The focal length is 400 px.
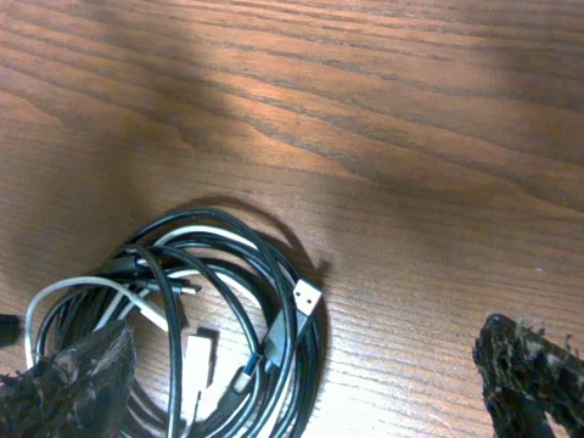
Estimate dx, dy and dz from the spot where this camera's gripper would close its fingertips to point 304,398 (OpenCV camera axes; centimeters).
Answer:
(0.5, 5.0, 9.0)

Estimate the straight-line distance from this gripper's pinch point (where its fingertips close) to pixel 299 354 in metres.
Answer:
0.097

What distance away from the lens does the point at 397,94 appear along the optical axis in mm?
201

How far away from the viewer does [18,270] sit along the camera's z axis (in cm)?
23.4

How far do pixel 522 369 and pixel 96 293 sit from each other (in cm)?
19.3

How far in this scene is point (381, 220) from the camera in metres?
0.195

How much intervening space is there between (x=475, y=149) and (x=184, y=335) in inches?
6.87

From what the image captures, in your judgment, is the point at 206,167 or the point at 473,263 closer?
the point at 473,263

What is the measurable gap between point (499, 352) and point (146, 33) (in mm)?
247

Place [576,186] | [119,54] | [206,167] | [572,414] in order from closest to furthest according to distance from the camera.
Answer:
[572,414]
[576,186]
[206,167]
[119,54]

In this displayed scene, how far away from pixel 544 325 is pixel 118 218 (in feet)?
0.730

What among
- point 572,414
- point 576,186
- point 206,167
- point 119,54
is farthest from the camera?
point 119,54

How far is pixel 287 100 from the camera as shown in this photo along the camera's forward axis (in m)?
0.213

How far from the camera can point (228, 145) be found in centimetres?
21.7

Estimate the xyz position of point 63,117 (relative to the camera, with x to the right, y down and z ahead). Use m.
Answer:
(-0.140, -0.062, 0.242)

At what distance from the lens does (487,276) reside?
181 millimetres

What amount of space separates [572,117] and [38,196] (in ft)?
0.960

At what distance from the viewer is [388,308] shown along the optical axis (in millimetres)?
188

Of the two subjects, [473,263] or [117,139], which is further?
[117,139]

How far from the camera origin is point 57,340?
8.15 inches

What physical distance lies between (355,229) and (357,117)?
2.30 inches

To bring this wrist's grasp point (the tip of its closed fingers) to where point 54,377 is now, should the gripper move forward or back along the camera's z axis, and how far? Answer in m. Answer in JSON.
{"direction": "back", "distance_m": 0.025}

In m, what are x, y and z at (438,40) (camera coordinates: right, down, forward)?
(0.076, -0.092, 0.201)

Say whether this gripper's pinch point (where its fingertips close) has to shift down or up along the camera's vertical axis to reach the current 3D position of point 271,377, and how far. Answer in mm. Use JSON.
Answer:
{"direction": "down", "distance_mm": 41}

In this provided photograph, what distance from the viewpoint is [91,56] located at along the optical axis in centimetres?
24.4

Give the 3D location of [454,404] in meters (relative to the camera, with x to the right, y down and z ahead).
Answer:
(0.074, 0.084, 0.177)

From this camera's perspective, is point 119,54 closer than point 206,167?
No
